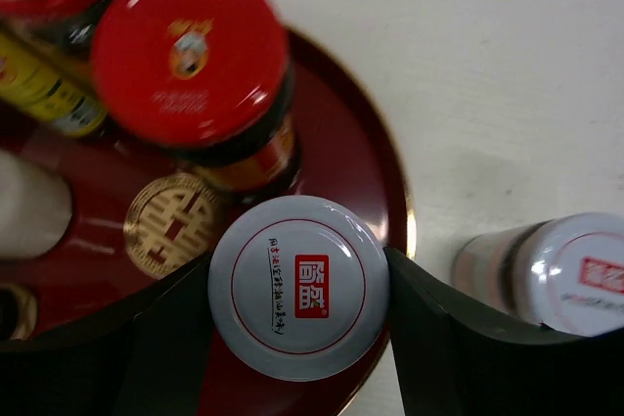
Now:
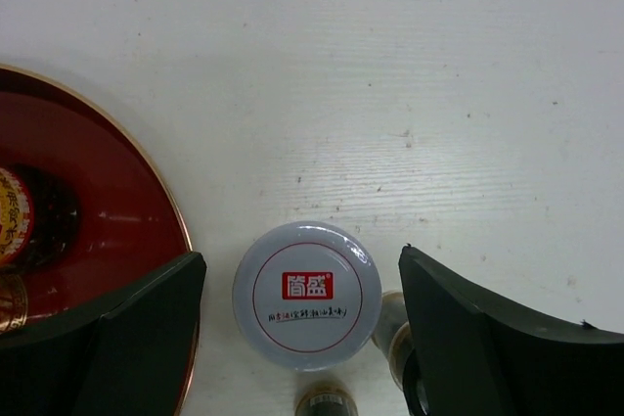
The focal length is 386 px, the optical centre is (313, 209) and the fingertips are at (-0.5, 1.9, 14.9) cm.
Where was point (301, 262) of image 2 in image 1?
[604, 253]
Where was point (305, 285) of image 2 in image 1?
[603, 274]
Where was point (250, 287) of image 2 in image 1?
[548, 261]
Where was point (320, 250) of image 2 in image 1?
[619, 243]
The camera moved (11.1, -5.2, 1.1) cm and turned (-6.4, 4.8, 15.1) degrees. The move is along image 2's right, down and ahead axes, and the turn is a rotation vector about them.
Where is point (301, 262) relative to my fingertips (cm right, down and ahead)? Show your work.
Same point in image 1: (604, 253)
Lens distortion: small
With the camera's turn undone = (604, 253) rotated by (6.4, -4.8, -15.1) degrees = (553, 140)
Disparity in x = 553 - 301 = 252 px
Pixels from centre = 553 - 313 = 240 px
Depth = (focal length * move right - pixels from centre * move ahead) / disparity = (386 * 11.1 - 240 * 1.1) / 252 = (4284.6 - 264) / 252 = 4020.6 / 252 = 16.0 cm
Right of the camera = (x - centre x) * depth / focal length = (301 - 313) * 16.0 / 386 = -0.5 cm
Down from the camera = (y - centre y) * depth / focal length = (262 - 209) * 16.0 / 386 = 2.2 cm
Offset = (right, down, depth) - fingertips = (-0.5, 2.2, 16.0) - (-0.5, 1.9, 14.9) = (0.0, 0.3, 1.1) cm
Between the fingers? maybe
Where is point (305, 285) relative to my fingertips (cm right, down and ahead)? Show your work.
Same point in image 1: (603, 274)
Lens distortion: small
With the camera's turn undone = (603, 274) rotated by (6.4, -4.8, -15.1) degrees = (556, 160)
Disparity in x = 556 - 305 = 251 px
Pixels from centre = 556 - 313 = 243 px
Depth = (focal length * move right - pixels from centre * move ahead) / disparity = (386 * 11.1 - 243 * 1.1) / 251 = (4284.6 - 267.3) / 251 = 4017.3 / 251 = 16.0 cm
Right of the camera = (x - centre x) * depth / focal length = (305 - 313) * 16.0 / 386 = -0.3 cm
Down from the camera = (y - centre y) * depth / focal length = (285 - 209) * 16.0 / 386 = 3.2 cm
Offset = (right, down, depth) - fingertips = (-0.3, 3.2, 16.0) - (-0.5, 1.9, 14.9) = (0.2, 1.3, 1.1) cm
Between the fingers? maybe
